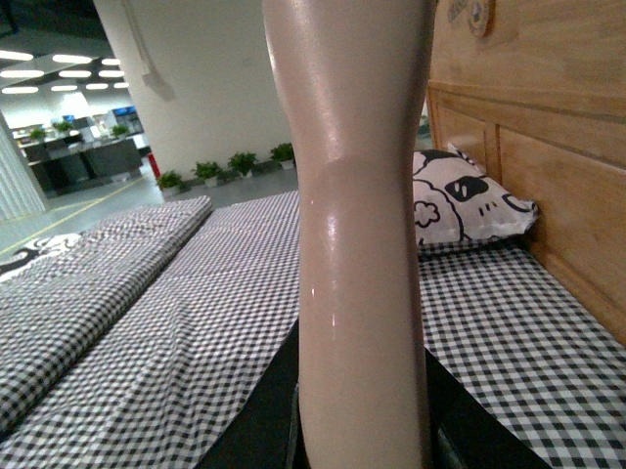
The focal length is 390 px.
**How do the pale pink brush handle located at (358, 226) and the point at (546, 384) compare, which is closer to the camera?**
pale pink brush handle located at (358, 226)

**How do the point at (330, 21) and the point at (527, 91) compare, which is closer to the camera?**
point at (330, 21)

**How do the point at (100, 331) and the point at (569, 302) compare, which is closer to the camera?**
point at (569, 302)

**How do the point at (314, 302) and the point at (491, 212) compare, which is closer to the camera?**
point at (314, 302)

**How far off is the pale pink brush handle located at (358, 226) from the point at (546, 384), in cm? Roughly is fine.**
58

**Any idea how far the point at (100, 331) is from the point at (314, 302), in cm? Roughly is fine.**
104

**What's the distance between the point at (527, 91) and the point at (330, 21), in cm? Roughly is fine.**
78

